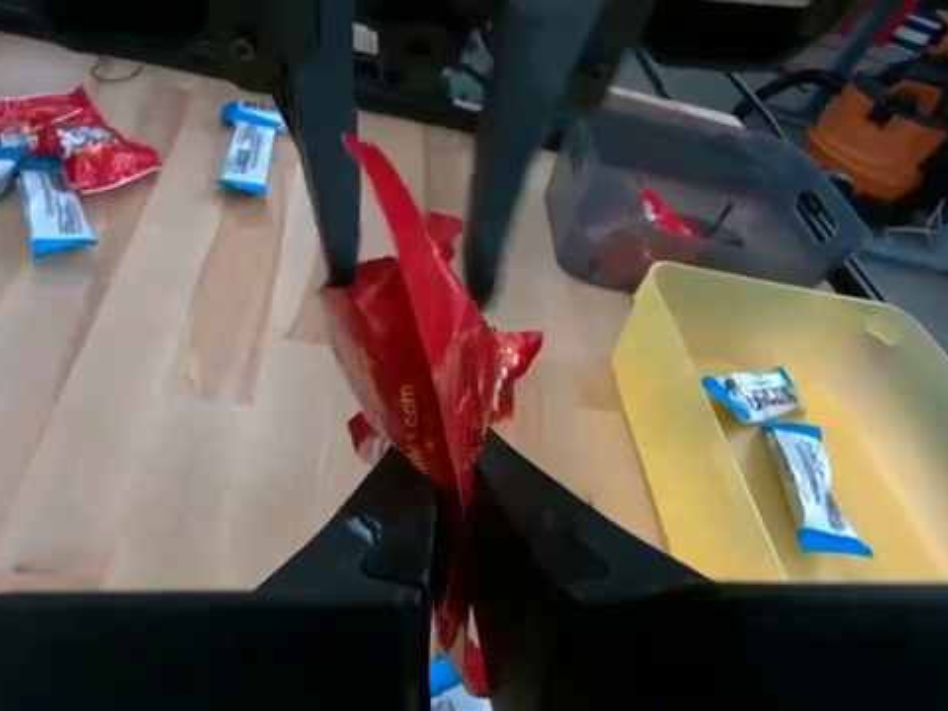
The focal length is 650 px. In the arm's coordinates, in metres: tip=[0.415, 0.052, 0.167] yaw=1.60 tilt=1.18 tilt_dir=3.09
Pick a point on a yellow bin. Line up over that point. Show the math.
Yellow bin: at (927, 457)
Spot straight below the gripper: below the picture
Gap right in the picture ≈ 0.337 m
Gap up in the picture ≈ 0.165 m
Picture right, in the arm's axes = (cos(yaw), sin(yaw)) = (cos(1.60), sin(1.60)) = (-0.029, 1.000)
Picture up, in the arm's axes = (-sin(yaw), cos(yaw)) = (-1.000, -0.029)
Move = gap right * picture right + gap up * picture up = 0.337 * (-0.029, 1.000) + 0.165 * (-1.000, -0.029) = (-0.175, 0.332) m
New position = tip + move = (0.415, 0.052) + (-0.175, 0.332) = (0.240, 0.384) m
Length of the move = sqrt((-0.175)^2 + 0.332^2) = 0.375 m
Lined up already (within 0.02 m)? 0.375 >= 0.02, so no
